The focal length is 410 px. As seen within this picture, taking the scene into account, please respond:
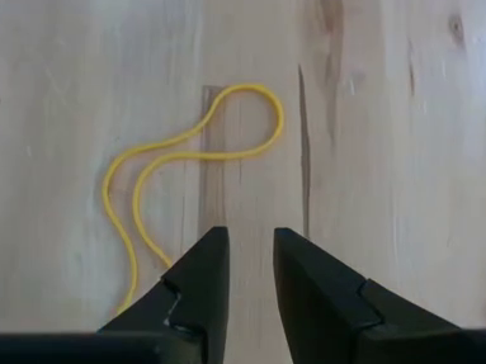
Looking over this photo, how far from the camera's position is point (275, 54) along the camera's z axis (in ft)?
0.62

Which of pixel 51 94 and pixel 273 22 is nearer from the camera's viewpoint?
pixel 51 94

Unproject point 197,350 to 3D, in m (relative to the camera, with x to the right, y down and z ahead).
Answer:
(-0.006, 0.022, 0.054)

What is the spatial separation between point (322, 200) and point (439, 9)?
122 millimetres

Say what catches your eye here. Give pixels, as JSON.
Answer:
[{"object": "yellow rubber band", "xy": [180, 155]}]

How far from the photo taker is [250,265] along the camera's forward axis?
0.537 ft

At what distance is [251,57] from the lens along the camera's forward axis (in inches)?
7.29

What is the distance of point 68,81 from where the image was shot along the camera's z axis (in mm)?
166

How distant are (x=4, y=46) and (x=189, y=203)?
0.330ft

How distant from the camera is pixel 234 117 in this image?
17.7 cm

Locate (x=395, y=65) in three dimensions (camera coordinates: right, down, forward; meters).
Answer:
(0.072, -0.056, 0.199)

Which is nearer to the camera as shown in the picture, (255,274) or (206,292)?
(206,292)

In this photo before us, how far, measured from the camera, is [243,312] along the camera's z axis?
159 mm

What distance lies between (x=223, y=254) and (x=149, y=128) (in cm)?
9.4

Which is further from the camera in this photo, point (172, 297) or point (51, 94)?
point (51, 94)

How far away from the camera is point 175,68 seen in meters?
0.18

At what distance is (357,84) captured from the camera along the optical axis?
0.633 ft

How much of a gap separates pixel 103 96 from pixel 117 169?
0.03 m
